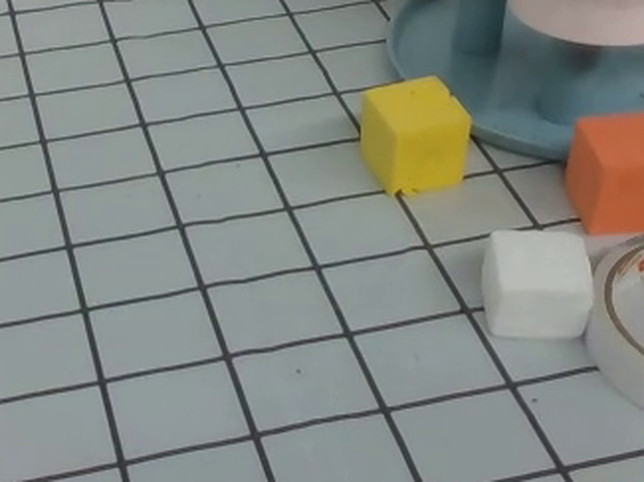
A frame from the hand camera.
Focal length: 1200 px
check: width of the white cube located at column 536, row 284 < 92 mm? Return a boolean.
Answer:
True
What's the depth of the orange cube located at column 631, row 169 in this frame?
Answer:
475 mm
Length of the straight line joining the orange cube located at column 631, row 169 and the white cube located at column 536, row 284?
Answer:
76 mm
